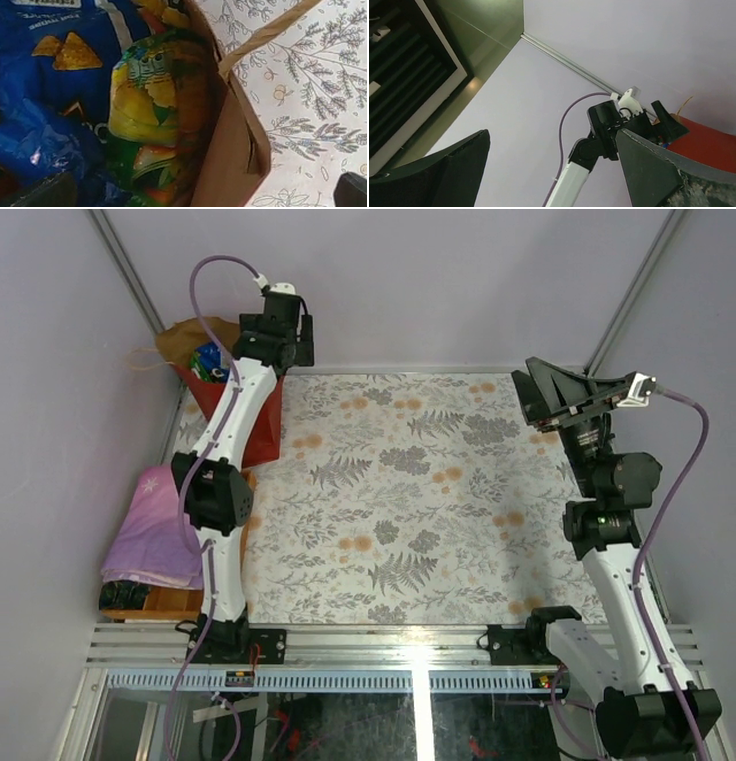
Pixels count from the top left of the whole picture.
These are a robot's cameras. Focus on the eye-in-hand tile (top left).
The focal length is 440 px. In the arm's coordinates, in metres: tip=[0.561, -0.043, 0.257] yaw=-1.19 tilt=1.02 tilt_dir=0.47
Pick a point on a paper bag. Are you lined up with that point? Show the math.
Paper bag: at (228, 177)
Where the gripper would land if it went straight down: (220, 181)
Error right in the picture ≈ 0.004 m
Error up in the picture ≈ 0.002 m
Picture right, in the arm's axes = (cos(yaw), sin(yaw)) = (cos(-1.19), sin(-1.19)) = (0.372, -0.928)
Picture up, in the arm's axes = (-sin(yaw), cos(yaw)) = (0.928, 0.372)
Move = error right · picture right + error up · picture up = 0.004 · (0.372, -0.928) + 0.002 · (0.928, 0.372) = (0.003, -0.003) m
Goal = tip + move = (0.561, -0.043) + (0.003, -0.003) = (0.564, -0.046) m
Distance to move = √(0.003² + (-0.003)²) = 0.004 m
Lined up (within 0.02 m)? 0.004 < 0.02, so yes
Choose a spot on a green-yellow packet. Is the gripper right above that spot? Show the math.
Green-yellow packet: at (154, 115)
Where the gripper would land if it went straight down: (220, 181)
Error right in the picture ≈ -0.046 m
Error up in the picture ≈ 0.038 m
Picture right, in the arm's axes = (cos(yaw), sin(yaw)) = (cos(-1.19), sin(-1.19)) = (0.372, -0.928)
Picture up, in the arm's axes = (-sin(yaw), cos(yaw)) = (0.928, 0.372)
Move = error right · picture right + error up · picture up = -0.046 · (0.372, -0.928) + 0.038 · (0.928, 0.372) = (0.018, 0.057) m
Goal = tip + move = (0.561, -0.043) + (0.018, 0.057) = (0.579, 0.014) m
Distance to move = √(0.018² + 0.057²) = 0.060 m
Lined up (within 0.02 m)? 0.060 ≥ 0.02, so no
